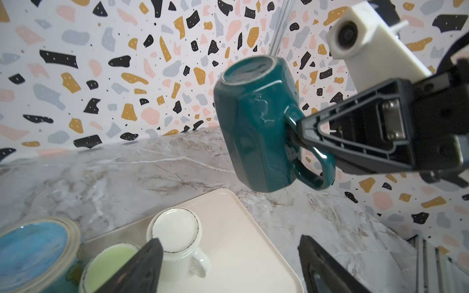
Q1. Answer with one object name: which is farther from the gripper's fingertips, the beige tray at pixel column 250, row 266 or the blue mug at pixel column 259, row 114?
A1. The beige tray

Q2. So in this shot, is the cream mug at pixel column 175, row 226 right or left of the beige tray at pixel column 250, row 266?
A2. Left

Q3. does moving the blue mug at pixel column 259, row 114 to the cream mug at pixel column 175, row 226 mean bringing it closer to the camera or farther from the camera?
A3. Farther

